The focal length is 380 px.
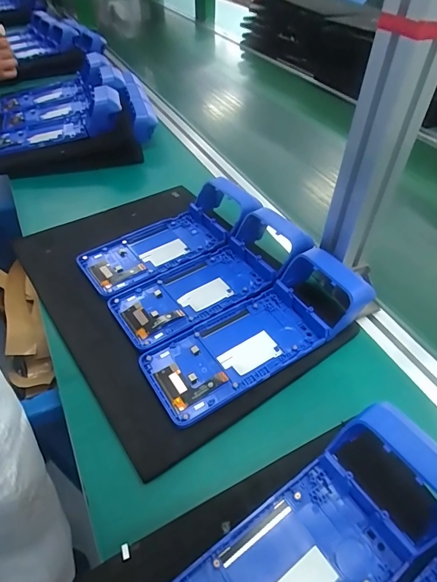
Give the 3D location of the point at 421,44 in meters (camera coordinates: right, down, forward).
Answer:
(0.140, -0.171, 0.264)

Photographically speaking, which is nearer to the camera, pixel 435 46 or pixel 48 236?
pixel 435 46

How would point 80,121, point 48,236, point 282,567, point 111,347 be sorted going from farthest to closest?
point 80,121 > point 48,236 > point 111,347 > point 282,567

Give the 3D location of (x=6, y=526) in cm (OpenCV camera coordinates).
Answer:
(-17.5, 19.5, 31.5)

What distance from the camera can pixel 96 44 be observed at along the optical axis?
102.5 centimetres

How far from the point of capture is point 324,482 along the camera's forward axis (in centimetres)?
27.8

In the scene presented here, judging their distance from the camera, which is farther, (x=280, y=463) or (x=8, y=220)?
(x=8, y=220)

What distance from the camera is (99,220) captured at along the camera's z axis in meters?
0.520

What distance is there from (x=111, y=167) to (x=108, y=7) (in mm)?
1669

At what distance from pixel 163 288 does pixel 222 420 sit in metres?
0.161

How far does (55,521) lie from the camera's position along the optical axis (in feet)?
1.331

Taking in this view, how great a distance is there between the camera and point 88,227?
50.3cm

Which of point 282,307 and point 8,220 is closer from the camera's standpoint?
point 282,307

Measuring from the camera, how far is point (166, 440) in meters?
0.307

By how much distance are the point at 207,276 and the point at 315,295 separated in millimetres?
129

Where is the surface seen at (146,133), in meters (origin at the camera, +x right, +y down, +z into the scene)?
(-0.127, -0.280, 0.678)

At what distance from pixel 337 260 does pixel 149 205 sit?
289 millimetres

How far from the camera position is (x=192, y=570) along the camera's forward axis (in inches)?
9.50

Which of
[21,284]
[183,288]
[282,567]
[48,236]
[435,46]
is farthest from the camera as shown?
[21,284]

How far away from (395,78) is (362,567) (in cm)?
33.9

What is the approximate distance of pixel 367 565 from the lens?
0.244m

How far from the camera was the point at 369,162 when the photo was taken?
0.333 metres

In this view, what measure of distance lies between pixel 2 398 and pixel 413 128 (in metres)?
0.386
